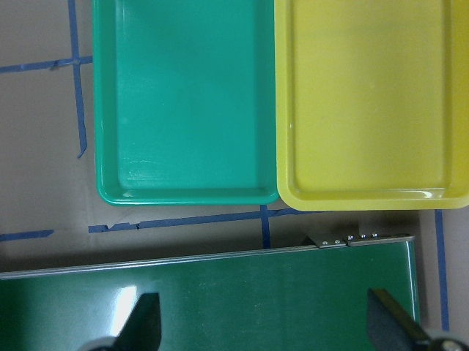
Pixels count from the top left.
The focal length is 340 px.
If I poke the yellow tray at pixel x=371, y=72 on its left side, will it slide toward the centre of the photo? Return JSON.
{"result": "no"}
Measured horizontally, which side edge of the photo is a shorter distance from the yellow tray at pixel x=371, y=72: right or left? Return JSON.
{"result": "right"}
